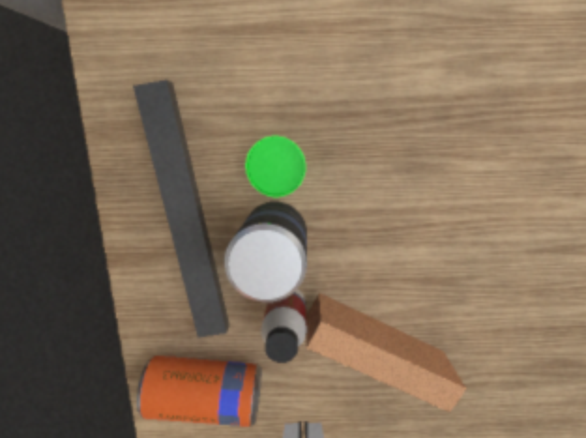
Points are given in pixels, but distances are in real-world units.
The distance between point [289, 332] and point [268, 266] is 7.3 cm.
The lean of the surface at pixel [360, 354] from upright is 89°.
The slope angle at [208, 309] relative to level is 1°.
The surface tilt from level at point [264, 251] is 0°.
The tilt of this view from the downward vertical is 11°.
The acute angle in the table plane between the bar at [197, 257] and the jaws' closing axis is 82°.
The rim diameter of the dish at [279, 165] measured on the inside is 5.7 cm.
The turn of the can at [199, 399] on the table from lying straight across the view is 5°.
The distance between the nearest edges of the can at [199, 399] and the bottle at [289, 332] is 4.8 cm.
